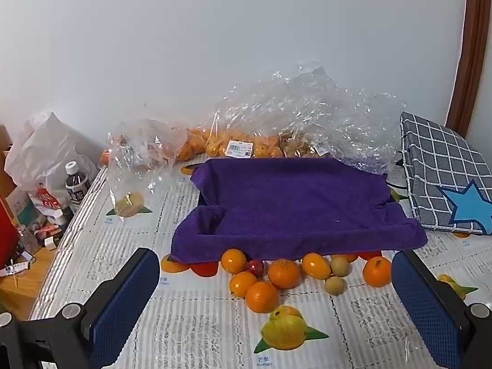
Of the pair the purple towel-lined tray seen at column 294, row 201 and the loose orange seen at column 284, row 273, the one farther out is the purple towel-lined tray.
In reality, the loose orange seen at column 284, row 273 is 4cm wide.
